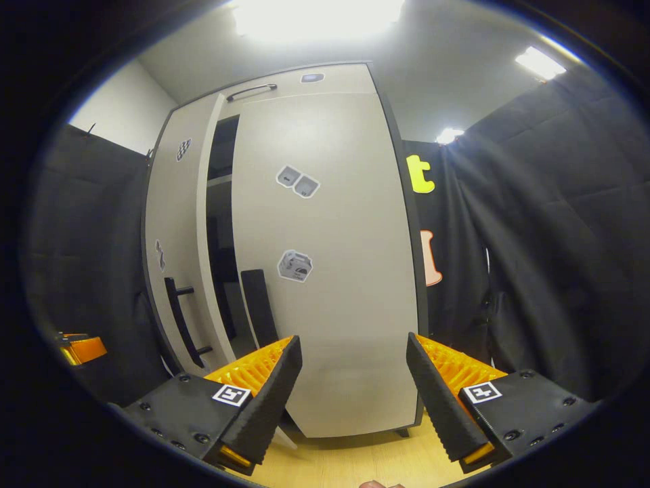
**Question:** Seen from the camera, which is farther off, the spot at pixel (466,167) or the spot at pixel (315,341)?
1) the spot at pixel (315,341)
2) the spot at pixel (466,167)
**Answer:** 2)

**Question:** What's the length of the vector from the spot at pixel (471,207) to the spot at pixel (315,341)?
1) 1132mm
2) 606mm
3) 324mm
4) 2114mm
**Answer:** 1)

**Question:** Depth ordering question: the spot at pixel (414,232) in front of the spot at pixel (471,207) relative to the camera?
1) Yes
2) No
**Answer:** 1)

